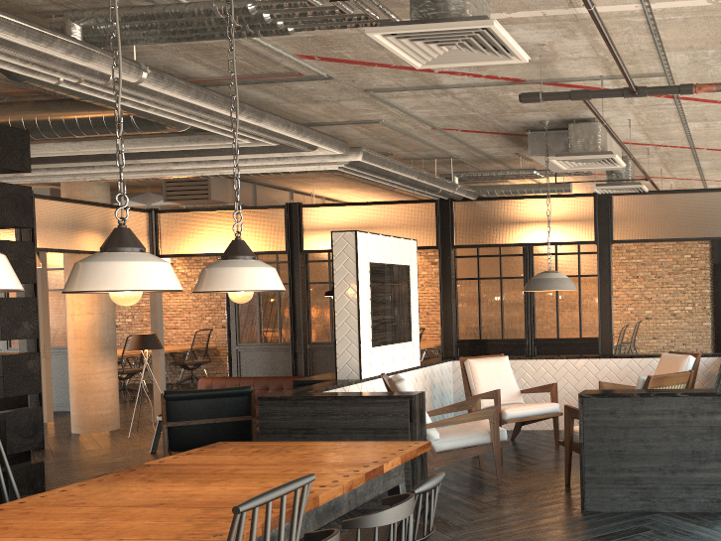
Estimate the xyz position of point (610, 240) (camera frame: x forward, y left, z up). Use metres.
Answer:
(9.48, -2.85, 0.38)

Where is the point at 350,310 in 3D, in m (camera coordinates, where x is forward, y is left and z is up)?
(7.55, 0.07, -0.34)

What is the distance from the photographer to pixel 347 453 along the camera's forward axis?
4.09 m

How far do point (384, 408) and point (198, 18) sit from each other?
287 centimetres

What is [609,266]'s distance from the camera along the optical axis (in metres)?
9.51

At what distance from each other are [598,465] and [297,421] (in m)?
2.23

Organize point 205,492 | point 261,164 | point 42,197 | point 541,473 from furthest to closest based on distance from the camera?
point 42,197 → point 261,164 → point 541,473 → point 205,492

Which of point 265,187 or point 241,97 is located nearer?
point 241,97

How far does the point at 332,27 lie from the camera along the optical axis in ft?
14.9

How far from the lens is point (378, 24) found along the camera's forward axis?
444 cm

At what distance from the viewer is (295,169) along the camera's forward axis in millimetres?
8297

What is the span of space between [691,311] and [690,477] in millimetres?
9030

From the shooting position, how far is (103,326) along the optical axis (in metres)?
11.5

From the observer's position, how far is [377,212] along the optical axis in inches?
425

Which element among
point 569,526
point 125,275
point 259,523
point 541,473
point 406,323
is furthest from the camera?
point 406,323

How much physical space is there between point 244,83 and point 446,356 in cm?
430

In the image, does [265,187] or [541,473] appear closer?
[541,473]

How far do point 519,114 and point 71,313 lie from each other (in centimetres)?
648

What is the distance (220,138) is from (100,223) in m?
4.77

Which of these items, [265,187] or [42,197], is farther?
[265,187]

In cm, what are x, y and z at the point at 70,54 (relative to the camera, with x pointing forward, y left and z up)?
(467, 130, 102)

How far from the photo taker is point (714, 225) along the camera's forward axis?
8.99m

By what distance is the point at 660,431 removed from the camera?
5.26 m
